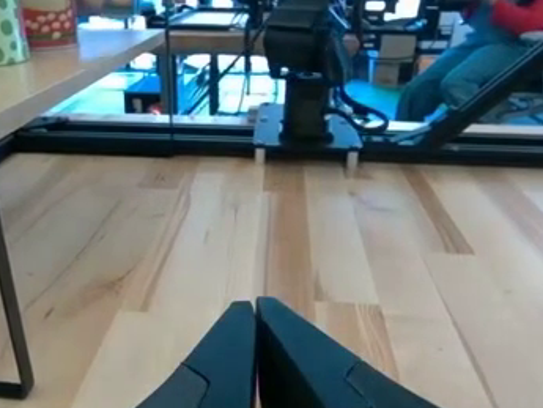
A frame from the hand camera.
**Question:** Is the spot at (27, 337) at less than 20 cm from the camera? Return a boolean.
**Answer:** False

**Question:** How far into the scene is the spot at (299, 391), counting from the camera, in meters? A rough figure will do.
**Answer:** 0.07 m.

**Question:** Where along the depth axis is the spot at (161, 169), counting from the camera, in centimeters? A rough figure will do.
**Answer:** 59 cm.

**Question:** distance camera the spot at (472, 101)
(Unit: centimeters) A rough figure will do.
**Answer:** 62 cm.

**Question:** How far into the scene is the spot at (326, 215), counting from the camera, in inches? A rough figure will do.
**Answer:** 19 in.

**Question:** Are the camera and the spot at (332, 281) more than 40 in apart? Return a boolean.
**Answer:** False

